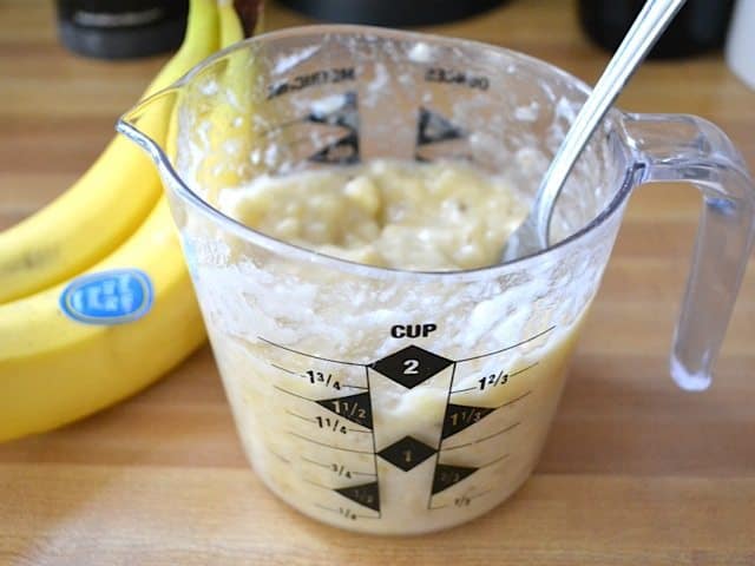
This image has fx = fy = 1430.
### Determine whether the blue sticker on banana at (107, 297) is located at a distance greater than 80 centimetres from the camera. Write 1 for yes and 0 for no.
0

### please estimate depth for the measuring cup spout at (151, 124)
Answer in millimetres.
about 382 millimetres

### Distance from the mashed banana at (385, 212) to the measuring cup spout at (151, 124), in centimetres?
about 9.9 centimetres

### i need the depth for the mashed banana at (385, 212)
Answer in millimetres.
about 456 millimetres

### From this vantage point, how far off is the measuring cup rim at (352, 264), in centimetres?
about 33.4 centimetres

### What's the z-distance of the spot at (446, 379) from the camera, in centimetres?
about 36.2 centimetres

